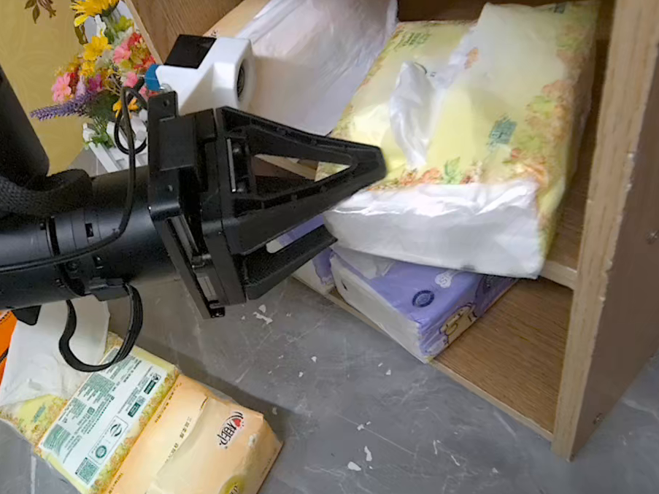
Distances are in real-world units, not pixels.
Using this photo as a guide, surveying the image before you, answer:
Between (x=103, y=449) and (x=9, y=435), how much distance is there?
0.609ft

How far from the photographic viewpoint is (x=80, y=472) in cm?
34.5

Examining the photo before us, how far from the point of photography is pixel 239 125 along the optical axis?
0.769 feet

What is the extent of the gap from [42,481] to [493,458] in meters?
0.388

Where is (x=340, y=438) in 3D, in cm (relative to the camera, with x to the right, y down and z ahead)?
(0.6, 14.1, 38.8)

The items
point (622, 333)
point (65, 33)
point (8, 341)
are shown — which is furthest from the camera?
point (65, 33)

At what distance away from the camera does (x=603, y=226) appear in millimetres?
211

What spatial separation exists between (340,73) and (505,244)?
7.11 inches

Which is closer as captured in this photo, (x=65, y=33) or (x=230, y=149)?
(x=230, y=149)

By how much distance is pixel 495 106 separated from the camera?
0.234 meters

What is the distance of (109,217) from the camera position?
0.213m

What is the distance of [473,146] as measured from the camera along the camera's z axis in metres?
0.227

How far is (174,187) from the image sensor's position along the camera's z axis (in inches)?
7.53

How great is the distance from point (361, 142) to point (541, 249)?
0.300 feet

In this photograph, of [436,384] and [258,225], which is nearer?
[258,225]

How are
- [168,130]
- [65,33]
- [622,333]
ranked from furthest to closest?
[65,33] → [622,333] → [168,130]

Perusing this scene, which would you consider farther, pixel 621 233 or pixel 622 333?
pixel 622 333

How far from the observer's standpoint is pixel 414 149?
0.236m

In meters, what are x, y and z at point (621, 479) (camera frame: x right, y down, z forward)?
(0.171, 0.135, 0.343)

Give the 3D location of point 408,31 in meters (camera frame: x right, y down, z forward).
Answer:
(0.039, -0.112, 0.310)

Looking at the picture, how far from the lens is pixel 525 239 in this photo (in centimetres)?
23.0

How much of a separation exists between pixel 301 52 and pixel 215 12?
0.106m

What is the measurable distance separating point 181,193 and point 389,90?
121 millimetres
